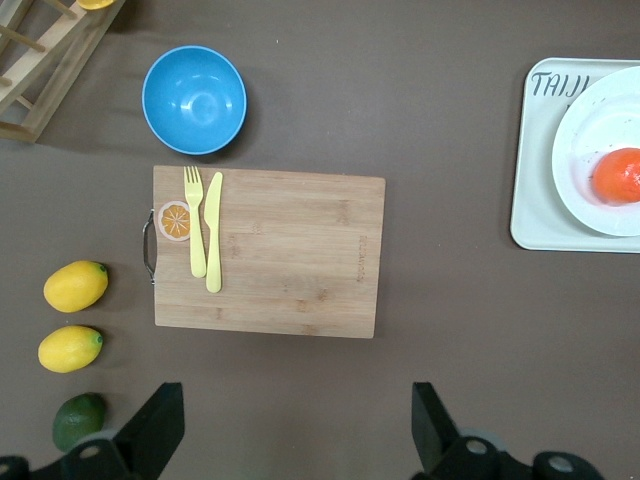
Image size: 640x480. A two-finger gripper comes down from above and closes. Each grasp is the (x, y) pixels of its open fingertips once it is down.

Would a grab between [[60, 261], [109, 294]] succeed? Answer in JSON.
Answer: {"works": true}

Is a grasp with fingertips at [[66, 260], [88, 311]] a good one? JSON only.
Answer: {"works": true}

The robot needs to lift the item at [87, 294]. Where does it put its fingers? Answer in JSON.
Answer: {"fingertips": [[67, 257], [93, 311]]}

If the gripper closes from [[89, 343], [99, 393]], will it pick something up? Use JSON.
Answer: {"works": false, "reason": "finger_hits_object"}

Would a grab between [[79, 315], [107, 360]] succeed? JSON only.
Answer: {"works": false, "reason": "slips"}

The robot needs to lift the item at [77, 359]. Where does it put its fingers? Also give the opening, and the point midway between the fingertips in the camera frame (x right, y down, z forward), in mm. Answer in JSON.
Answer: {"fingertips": [[57, 322], [92, 369]], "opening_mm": 86, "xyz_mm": [-364, 150, 564]}

